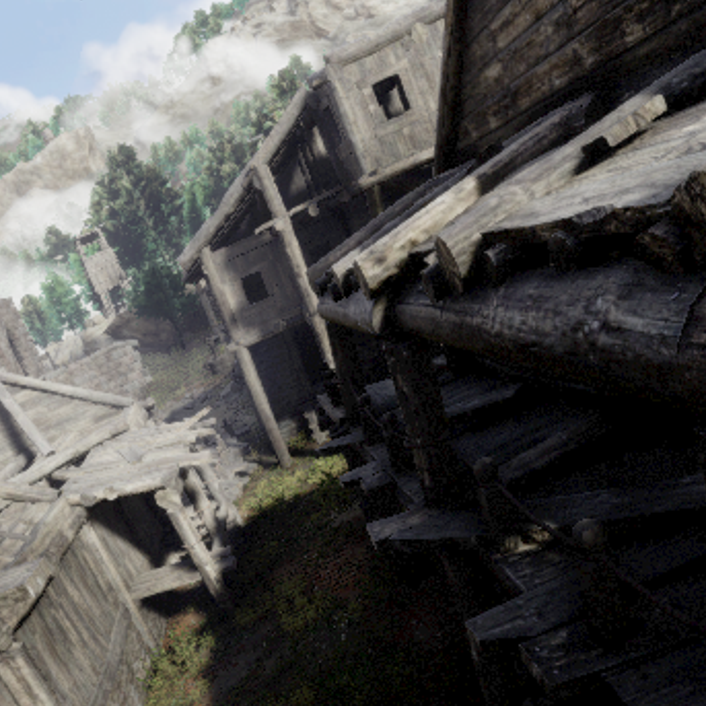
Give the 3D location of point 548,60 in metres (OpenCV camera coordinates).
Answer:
(1.86, -2.87, 7.45)

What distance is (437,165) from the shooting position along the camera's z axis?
11008 mm

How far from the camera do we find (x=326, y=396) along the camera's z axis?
14223 millimetres

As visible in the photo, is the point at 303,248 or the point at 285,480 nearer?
the point at 285,480

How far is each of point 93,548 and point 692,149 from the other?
13.9 metres

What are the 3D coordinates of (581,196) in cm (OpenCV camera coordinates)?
(115, -79, 385)

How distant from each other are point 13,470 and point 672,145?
21.2 meters

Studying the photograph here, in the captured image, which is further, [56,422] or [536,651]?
[56,422]

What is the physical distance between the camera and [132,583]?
15.1m

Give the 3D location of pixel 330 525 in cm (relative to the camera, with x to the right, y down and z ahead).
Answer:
(-62, 428, 1587)

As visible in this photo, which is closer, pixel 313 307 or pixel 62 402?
pixel 313 307

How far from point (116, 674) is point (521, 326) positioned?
12.0m

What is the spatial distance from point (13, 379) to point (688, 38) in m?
21.8

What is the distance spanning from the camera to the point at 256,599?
14.6m

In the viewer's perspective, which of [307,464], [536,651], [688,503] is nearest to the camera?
[536,651]

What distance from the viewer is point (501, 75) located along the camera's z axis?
845 centimetres

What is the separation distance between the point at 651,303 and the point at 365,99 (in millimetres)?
15487

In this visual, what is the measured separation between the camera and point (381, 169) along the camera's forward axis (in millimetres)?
16981

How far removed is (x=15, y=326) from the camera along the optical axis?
1295 inches

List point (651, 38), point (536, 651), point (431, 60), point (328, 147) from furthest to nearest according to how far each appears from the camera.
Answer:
point (328, 147) → point (431, 60) → point (651, 38) → point (536, 651)

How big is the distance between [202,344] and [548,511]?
4465cm

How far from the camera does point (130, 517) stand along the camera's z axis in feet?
54.5

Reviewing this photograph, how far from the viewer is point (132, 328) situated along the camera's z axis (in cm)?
5914
